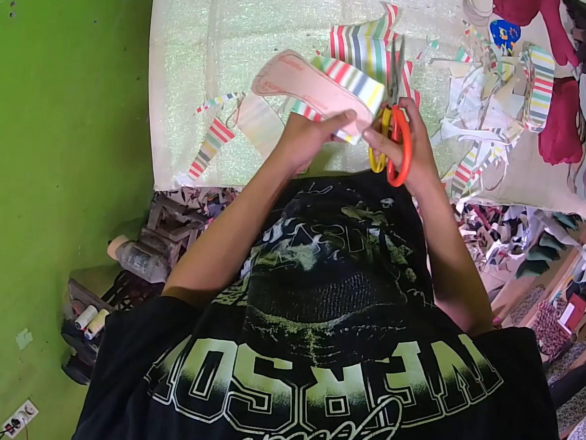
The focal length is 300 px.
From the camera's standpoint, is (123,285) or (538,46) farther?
(123,285)

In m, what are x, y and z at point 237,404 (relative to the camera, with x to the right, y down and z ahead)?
(-0.039, 0.122, 0.168)

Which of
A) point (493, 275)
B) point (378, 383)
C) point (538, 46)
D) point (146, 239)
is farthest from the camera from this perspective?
point (493, 275)

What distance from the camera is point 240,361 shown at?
20.0 cm

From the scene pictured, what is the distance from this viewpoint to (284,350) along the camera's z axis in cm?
21.7

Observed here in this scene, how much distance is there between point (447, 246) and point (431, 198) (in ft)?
0.233

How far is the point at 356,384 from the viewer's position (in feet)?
0.608

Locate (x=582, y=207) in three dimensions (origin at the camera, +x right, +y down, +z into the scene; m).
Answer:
(0.756, -0.024, 0.498)

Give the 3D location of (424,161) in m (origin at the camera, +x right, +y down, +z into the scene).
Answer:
(0.173, -0.077, 0.360)

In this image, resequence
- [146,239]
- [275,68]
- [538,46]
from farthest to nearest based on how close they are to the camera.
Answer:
[146,239]
[538,46]
[275,68]

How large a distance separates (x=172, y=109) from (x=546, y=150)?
846 millimetres

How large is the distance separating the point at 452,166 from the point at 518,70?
0.262 meters

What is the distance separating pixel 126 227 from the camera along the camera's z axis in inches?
55.82

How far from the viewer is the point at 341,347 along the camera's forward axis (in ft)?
0.723

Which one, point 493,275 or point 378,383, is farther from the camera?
point 493,275

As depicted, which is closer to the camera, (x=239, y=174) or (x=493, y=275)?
(x=239, y=174)

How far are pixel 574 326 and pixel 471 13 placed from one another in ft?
3.484

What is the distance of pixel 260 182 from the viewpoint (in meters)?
0.382

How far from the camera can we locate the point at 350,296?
0.267 metres

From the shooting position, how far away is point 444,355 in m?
0.214

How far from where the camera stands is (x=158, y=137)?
1.973 ft

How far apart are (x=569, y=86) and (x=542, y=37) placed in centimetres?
13.3

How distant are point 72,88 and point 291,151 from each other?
68.5 centimetres
